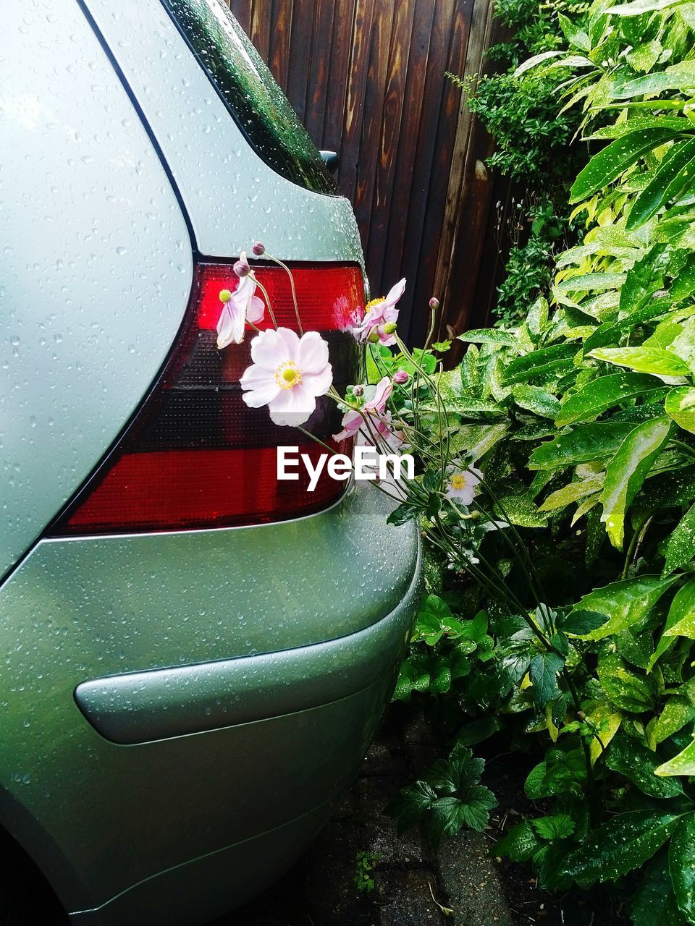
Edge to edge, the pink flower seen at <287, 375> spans 69 millimeters.
